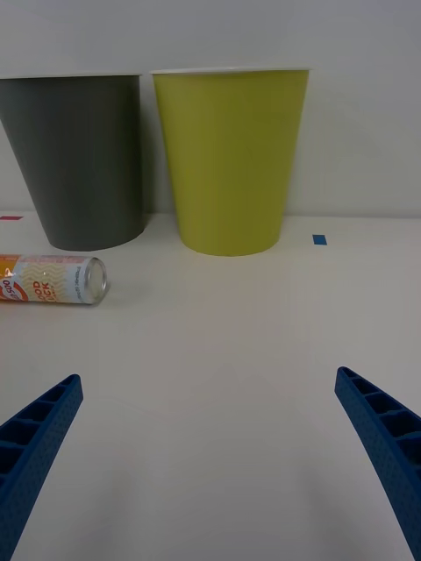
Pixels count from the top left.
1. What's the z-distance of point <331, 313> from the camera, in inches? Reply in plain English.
The depth of point <331, 313> is 14.6 inches.
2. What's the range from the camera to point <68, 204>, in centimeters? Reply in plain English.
Point <68, 204> lies at roughly 47.3 centimeters from the camera.
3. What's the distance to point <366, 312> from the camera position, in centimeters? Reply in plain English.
Point <366, 312> appears at a camera distance of 37.0 centimeters.
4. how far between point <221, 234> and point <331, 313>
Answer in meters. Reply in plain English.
The estimated distance from point <331, 313> to point <221, 234> is 0.184 meters.
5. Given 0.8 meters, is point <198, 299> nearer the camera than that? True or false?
True.
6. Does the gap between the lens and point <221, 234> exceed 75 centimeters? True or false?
False.
